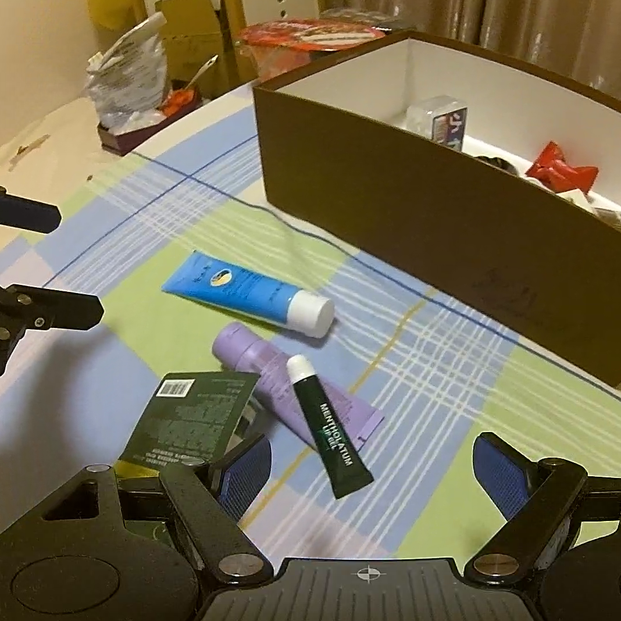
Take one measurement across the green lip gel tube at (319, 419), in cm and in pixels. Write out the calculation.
True size ≈ 8.3 cm
Opposite edges: (289, 358), (355, 490)
Size in pixels = sqrt((355 - 289)^2 + (490 - 358)^2) = 148 px
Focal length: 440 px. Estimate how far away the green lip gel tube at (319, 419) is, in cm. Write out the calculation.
Depth = focal length * true size / size in pixels = 440 * 8.3 / 148 = 24.7 cm
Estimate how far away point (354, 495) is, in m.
0.231
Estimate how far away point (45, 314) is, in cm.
15.1
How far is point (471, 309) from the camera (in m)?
0.314
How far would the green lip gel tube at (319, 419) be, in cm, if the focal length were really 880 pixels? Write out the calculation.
Depth = focal length * true size / size in pixels = 880 * 8.3 / 148 = 49.4 cm
